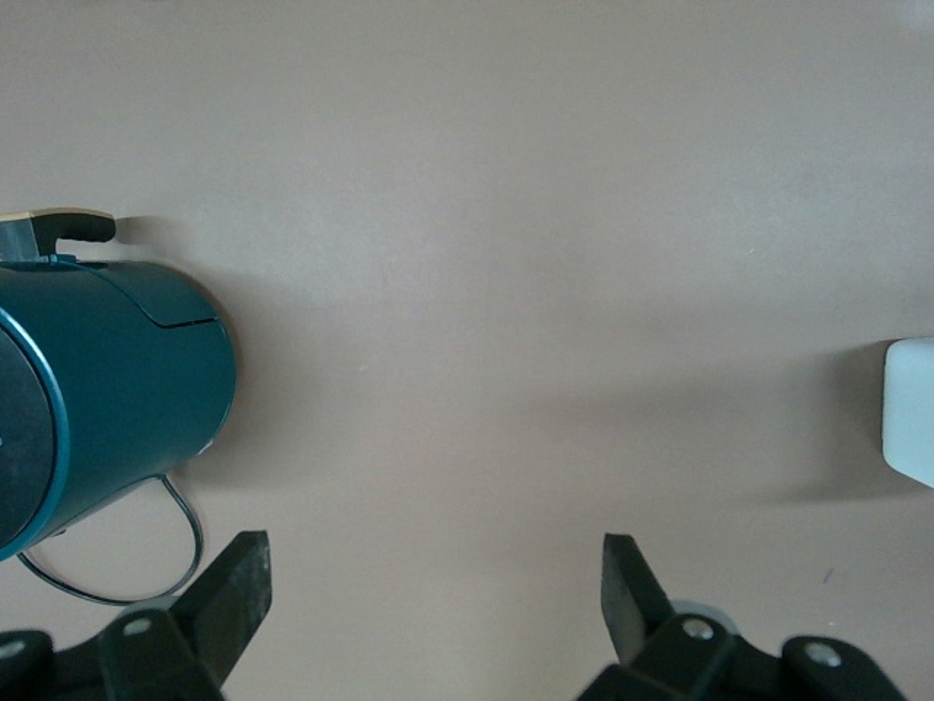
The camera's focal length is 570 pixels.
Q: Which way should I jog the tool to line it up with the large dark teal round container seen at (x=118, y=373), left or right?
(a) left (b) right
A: (a)
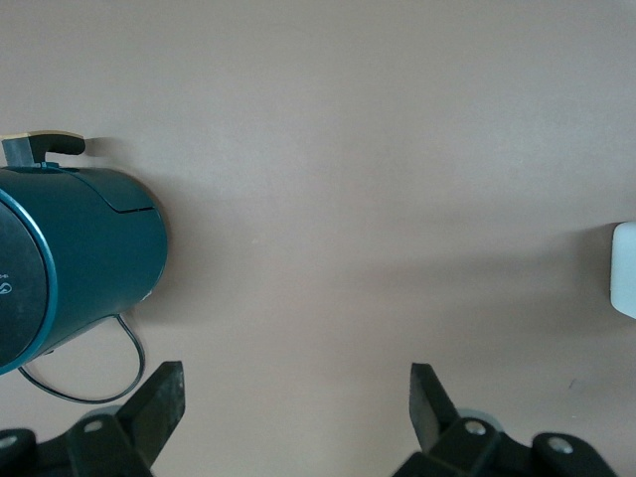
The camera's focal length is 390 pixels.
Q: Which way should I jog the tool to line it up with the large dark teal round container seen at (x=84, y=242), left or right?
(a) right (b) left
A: (b)
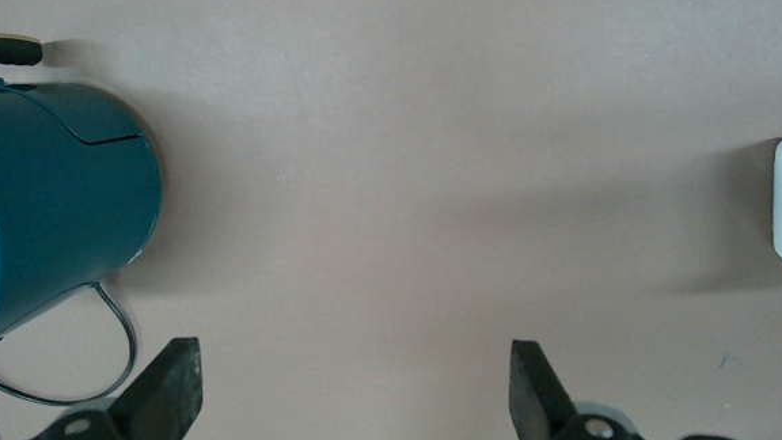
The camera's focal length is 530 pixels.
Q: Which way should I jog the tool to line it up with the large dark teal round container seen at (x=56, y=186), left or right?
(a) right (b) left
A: (b)
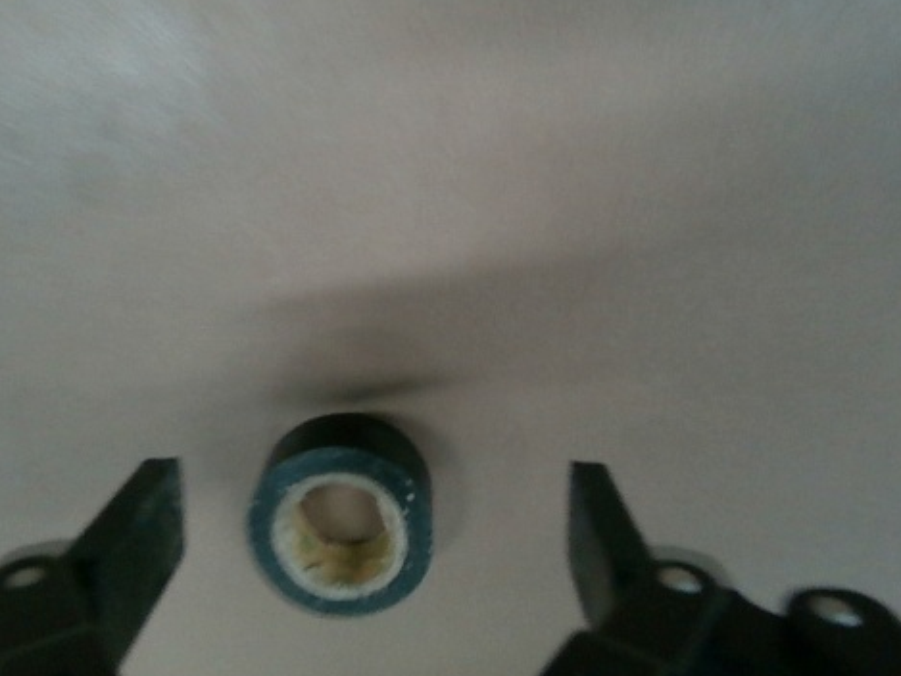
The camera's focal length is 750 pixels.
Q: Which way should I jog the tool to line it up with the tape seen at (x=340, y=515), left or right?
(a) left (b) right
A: (a)
